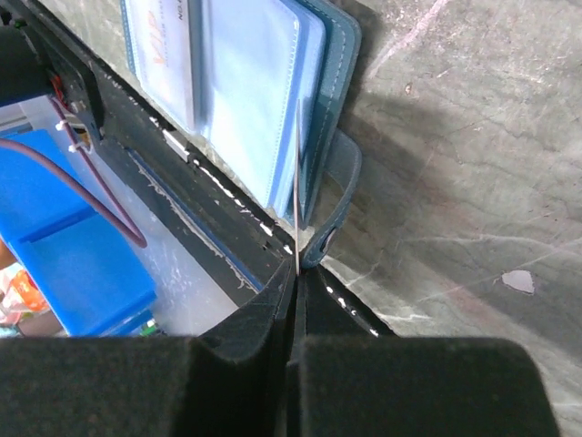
Along the camera's viewing axis, point column 453, row 20 is 9.8 centimetres out.
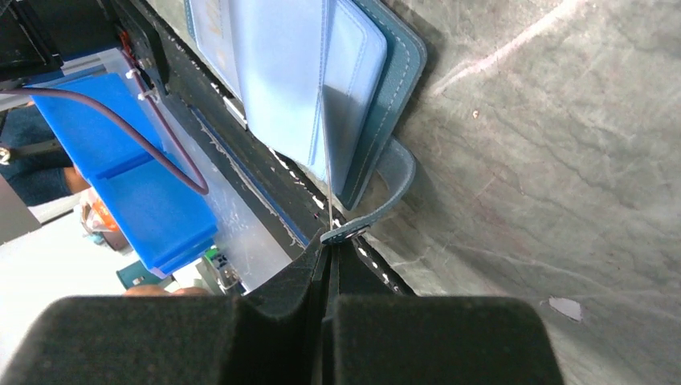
Along the camera's viewing axis, point column 95, row 170 is 48.2 centimetres out.
